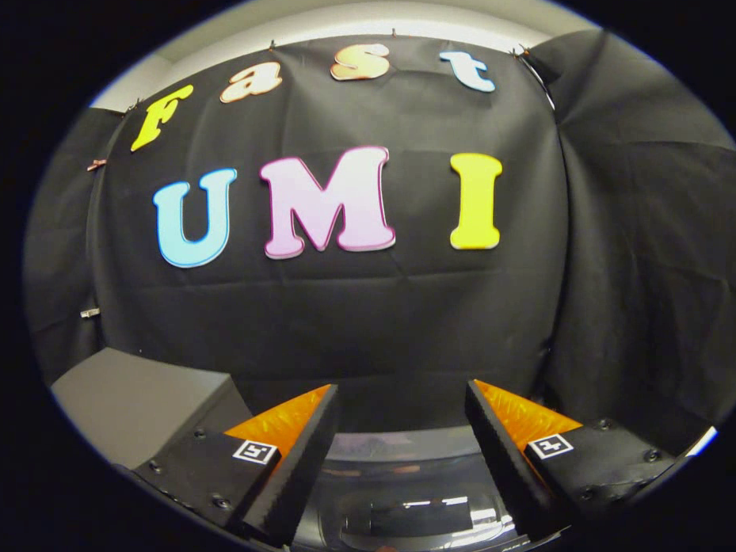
whats closer to the camera the point at (547, 196) or the point at (206, 378) Answer: The point at (206, 378)
whats closer to the camera the point at (204, 370) or the point at (409, 139) Answer: The point at (409, 139)
Please tell me the depth of the point at (215, 184) as seen from the camera. Answer: 24.7 inches
Need depth of the point at (515, 301) from the camera. Answer: 26.7 inches
In this picture, how far from the camera is the point at (518, 349)? Answer: 27.5 inches
